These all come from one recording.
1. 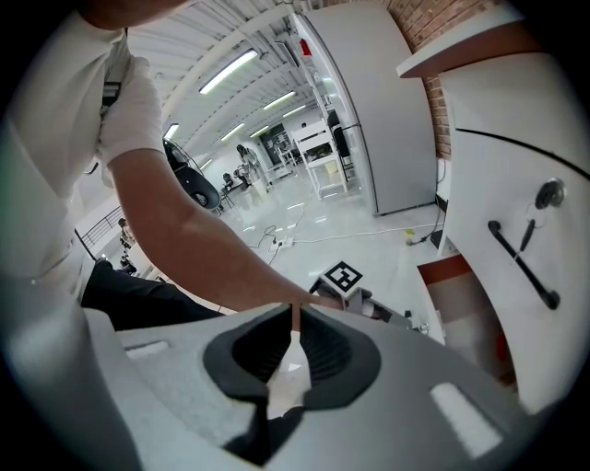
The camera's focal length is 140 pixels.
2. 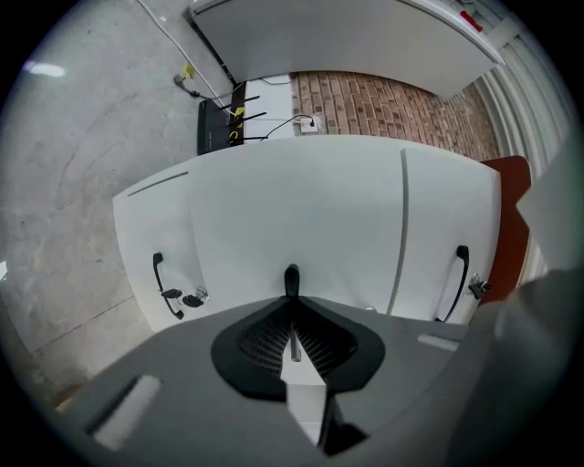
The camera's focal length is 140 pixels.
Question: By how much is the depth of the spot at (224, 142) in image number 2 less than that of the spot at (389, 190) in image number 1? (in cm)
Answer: 32.7 cm

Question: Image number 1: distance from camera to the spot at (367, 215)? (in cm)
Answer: approximately 114.9 cm

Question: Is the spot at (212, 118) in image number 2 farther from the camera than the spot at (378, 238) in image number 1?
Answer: no

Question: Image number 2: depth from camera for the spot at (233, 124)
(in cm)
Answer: approximately 63.8 cm

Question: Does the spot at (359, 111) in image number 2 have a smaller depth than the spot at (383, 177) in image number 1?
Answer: yes

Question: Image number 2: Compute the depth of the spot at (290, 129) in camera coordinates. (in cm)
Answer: approximately 69.4 cm

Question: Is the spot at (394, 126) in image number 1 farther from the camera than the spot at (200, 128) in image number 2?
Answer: yes

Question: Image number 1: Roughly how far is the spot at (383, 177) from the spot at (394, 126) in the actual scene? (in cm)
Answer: approximately 35.7 cm

